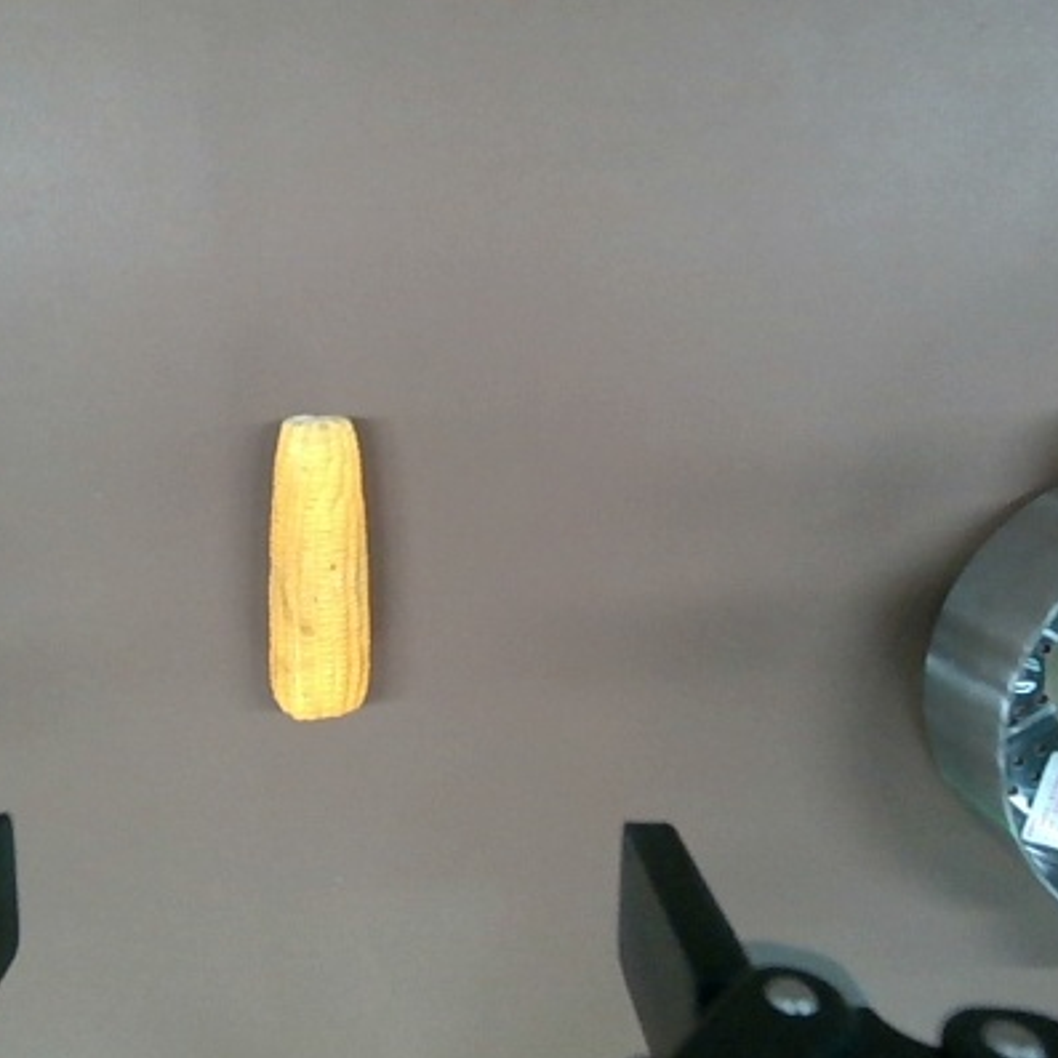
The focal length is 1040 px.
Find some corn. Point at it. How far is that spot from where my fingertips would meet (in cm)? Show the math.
Where the fingertips would meet: pixel (327, 846), depth: about 16.4 cm
Corn: pixel (321, 579), depth: about 50.4 cm
Forward = object depth - fingertip depth = 50.4 - 16.4 = 34.0 cm
Right of the fingertips: about -2.6 cm
Down from the fingertips: about -0.7 cm
Straight-line distance = sqrt(forward^2 + right^2 + down^2) = sqrt(34.0^2 + (-2.6)^2 + (-0.7)^2) = 34.1 cm
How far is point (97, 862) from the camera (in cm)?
57.9
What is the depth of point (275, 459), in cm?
50.9
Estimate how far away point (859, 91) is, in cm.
49.9
